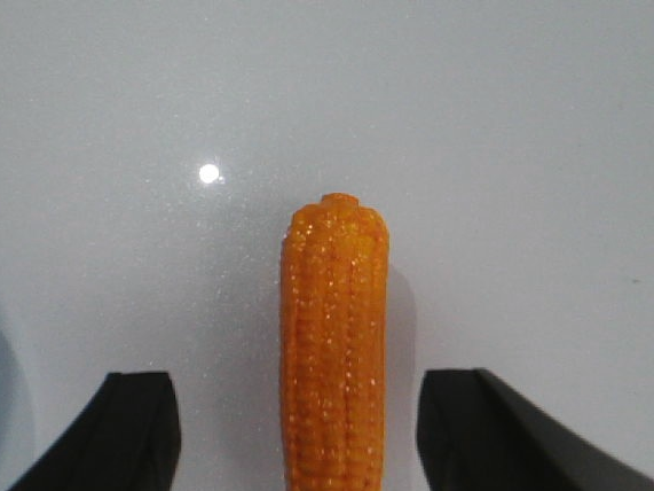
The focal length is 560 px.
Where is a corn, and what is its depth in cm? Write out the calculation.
Location: (337, 240)
Edges: (281, 370), (383, 373)
Span in the image = √((383 - 281)² + (373 - 370)²) = 102 px
True span ≈ 3.9 cm
Depth = focal length · true span / span in the image = 560 · 3.9 / 102 = 21.4 cm
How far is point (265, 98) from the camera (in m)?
0.296
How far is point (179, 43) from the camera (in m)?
0.314
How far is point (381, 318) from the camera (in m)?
0.224
